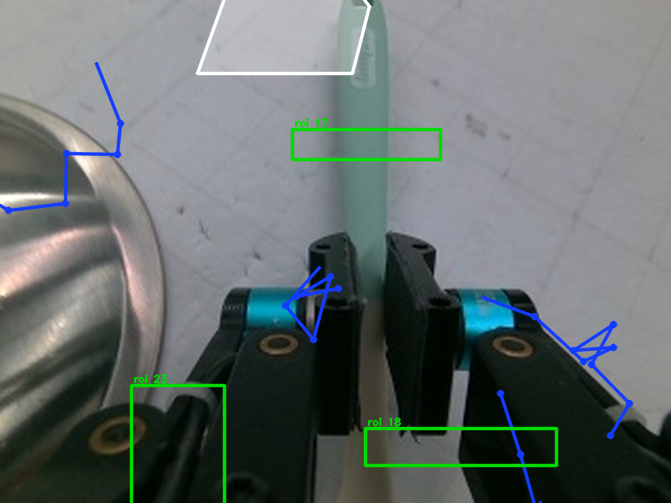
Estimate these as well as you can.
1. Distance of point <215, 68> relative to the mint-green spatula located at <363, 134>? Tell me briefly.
roughly 5.9 centimetres
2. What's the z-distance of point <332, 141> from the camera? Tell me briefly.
Roughly 13.7 centimetres.
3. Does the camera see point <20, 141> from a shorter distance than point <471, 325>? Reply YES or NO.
NO.
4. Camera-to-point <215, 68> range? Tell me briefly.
Maybe 14.8 centimetres.
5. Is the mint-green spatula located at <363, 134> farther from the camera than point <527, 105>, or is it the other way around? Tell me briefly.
Probably point <527, 105>.
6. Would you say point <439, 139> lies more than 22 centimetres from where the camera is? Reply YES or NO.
NO.
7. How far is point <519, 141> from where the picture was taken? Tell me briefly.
Close to 14.8 centimetres.
